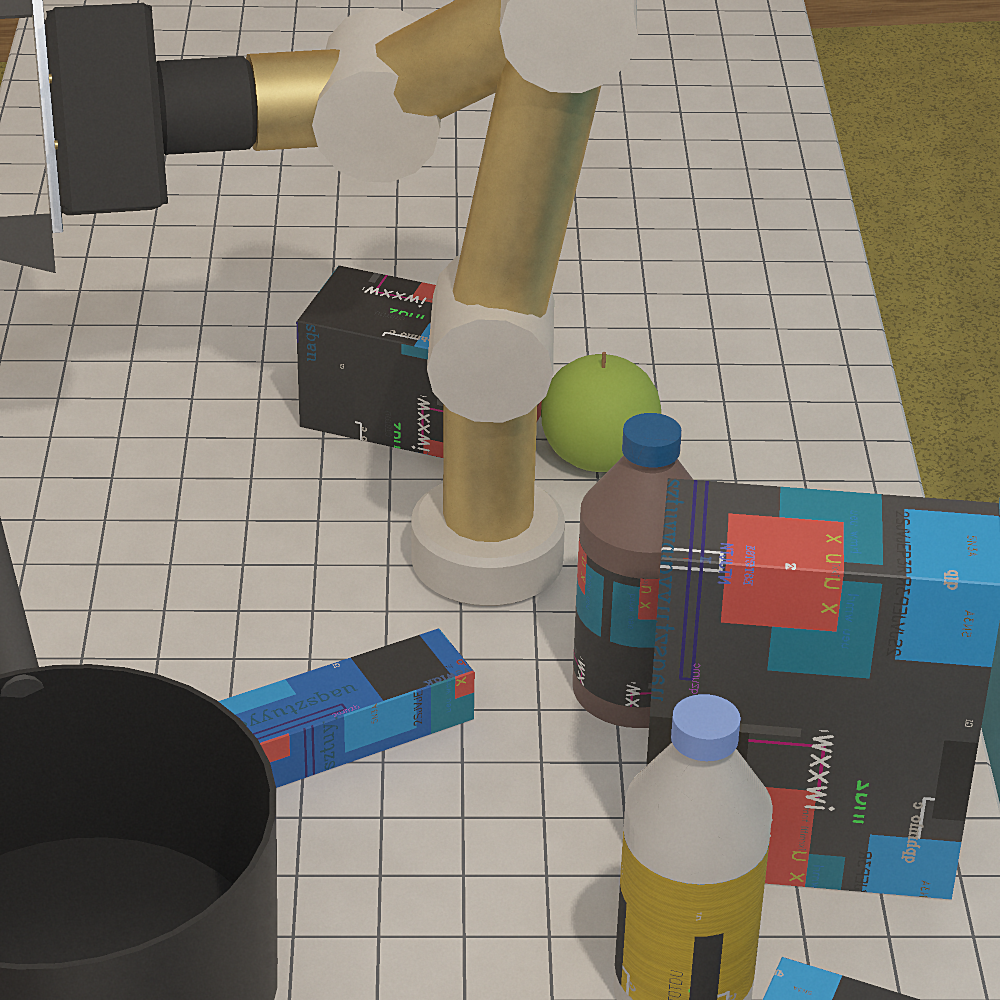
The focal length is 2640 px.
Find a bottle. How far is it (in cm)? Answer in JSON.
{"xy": [623, 573], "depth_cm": 136.7}
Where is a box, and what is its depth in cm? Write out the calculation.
Pixel: (837, 666)
Edges: (653, 677), (985, 701)
Apparent size = √((985 - 653)² + (701 - 677)²) = 333 px
Real size ≈ 15.7 cm
Distance = focal length × real size / apparent size = 2640 × 15.7 / 333 = 124.5 cm
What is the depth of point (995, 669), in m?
2.485
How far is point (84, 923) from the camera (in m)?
1.300
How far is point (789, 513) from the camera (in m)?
1.247
